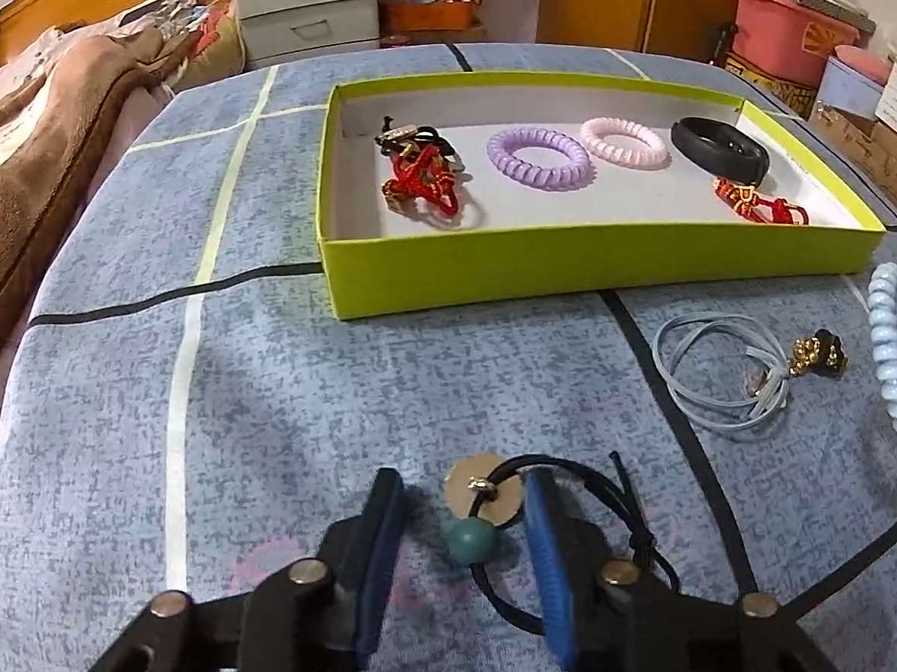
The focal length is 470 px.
The teal bead — how wide is it in reality? Answer in a sentence.
=> The width across the teal bead works out to 13 mm.
Calculate the distance from the blue woven cloth at pixel (279, 403) to the teal bead at pixel (470, 537). Answer in a sentence.
=> Measured point to point, the blue woven cloth at pixel (279, 403) and the teal bead at pixel (470, 537) are 73 mm apart.
